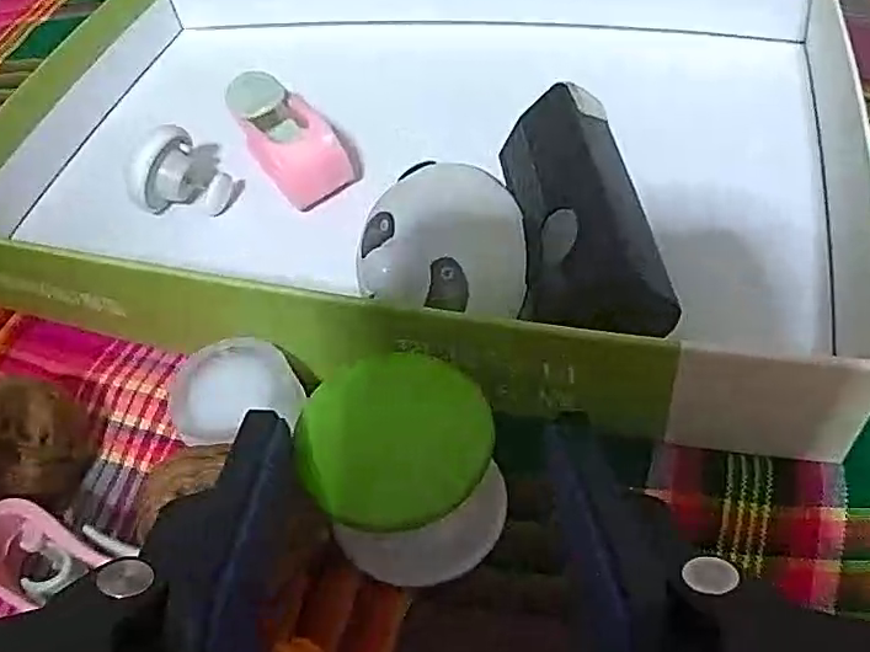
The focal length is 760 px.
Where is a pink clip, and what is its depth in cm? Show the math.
Location: (295, 145)
Endpoints: (256, 163), (318, 109)
Size in pixels = √((318 − 256)² + (163 − 109)²) = 82 px
True size ≈ 2.2 cm
Distance from the camera = focal length × true size / size in pixels = 760 × 2.2 / 82 = 20.4 cm
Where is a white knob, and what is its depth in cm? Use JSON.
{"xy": [172, 167], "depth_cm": 20.5}
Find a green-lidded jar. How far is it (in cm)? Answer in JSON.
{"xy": [399, 463], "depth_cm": 11.5}
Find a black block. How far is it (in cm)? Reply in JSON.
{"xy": [590, 207], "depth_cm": 15.1}
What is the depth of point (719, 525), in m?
0.12
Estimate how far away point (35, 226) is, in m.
0.23
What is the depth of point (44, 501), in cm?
14.5
